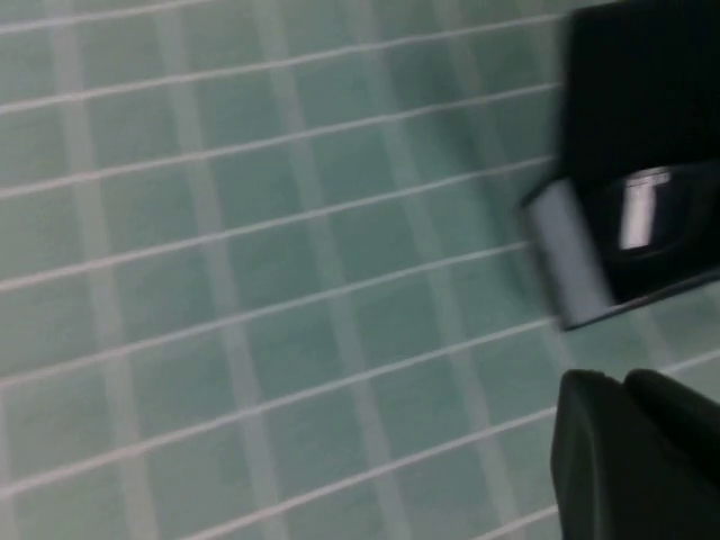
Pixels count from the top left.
What's the camera depth reading for point column 218, row 118, in centimetres?
29.5
As seen in the photo, which lies farther from the camera: point column 609, row 232 or point column 20, row 489?
point column 609, row 232
How much distance separates the camera from point column 568, row 248, in centimetres?
28.9
Okay, point column 341, row 495 versus point column 512, row 180: which one's closer to the camera?
point column 341, row 495
From the camera, how far is point column 478, row 386, in centimetres?
27.8
What is the Euclidean distance between point column 341, row 495 and point column 20, row 489, in centimetres?
11.4
